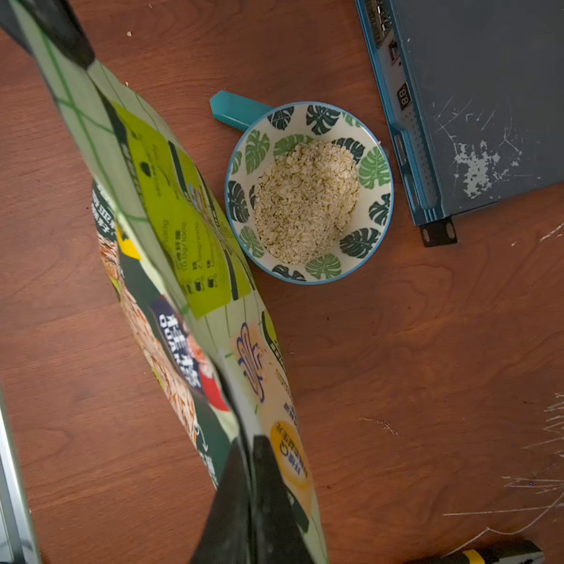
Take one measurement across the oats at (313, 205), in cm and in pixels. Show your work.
Actual span ≈ 8.4 cm
Opposite edges: (263, 171), (348, 228)
Span in pixels = √((348 - 263)² + (228 - 171)²) = 102 px
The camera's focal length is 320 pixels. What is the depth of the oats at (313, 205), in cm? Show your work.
Depth = focal length × actual span / span in pixels = 320 × 8.4 / 102 = 26.4 cm
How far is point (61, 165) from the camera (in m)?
0.272
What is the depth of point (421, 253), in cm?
29.0
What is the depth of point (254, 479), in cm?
7.6
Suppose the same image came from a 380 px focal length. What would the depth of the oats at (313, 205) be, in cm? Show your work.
Depth = focal length × actual span / span in pixels = 380 × 8.4 / 102 = 31.3 cm
